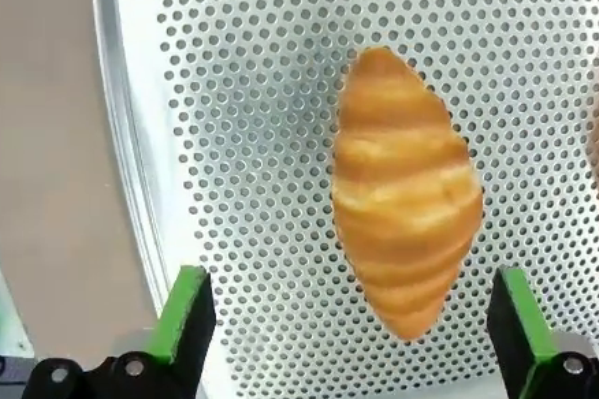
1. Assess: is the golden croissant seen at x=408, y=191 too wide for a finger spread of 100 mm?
no
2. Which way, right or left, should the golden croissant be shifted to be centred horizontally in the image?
left
